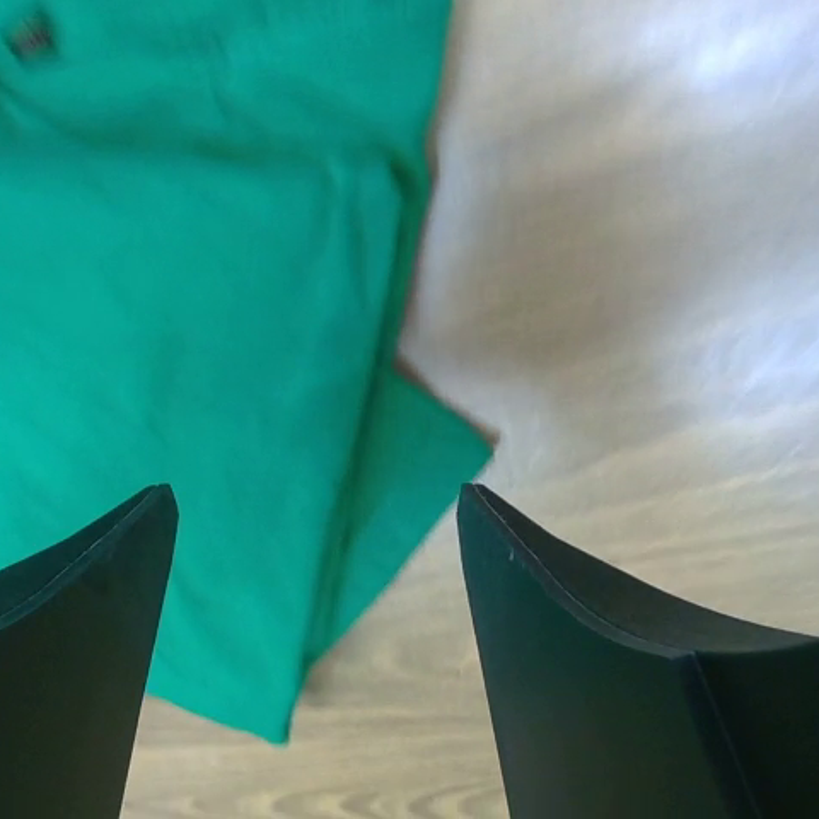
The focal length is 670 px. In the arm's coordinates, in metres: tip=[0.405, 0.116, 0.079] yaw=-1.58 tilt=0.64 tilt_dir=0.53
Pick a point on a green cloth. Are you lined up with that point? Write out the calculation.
Green cloth: at (103, 260)
Where the gripper would land, going straight down: (388, 418)
Gap right in the image ≈ -0.071 m
Gap up in the image ≈ 0.047 m
Image right, in the arm's axes = (cos(yaw), sin(yaw)) = (cos(-1.58), sin(-1.58)) = (-0.009, -1.000)
Image up, in the arm's axes = (-sin(yaw), cos(yaw)) = (1.000, -0.009)
Move = gap right × image right + gap up × image up = -0.071 × (-0.009, -1.000) + 0.047 × (1.000, -0.009) = (0.048, 0.071) m
Goal = tip + move = (0.405, 0.116) + (0.048, 0.071) = (0.453, 0.187) m
Distance to move = √(0.048² + 0.071²) = 0.086 m
Lined up (within 0.02 m)? 0.086 ≥ 0.02, so no
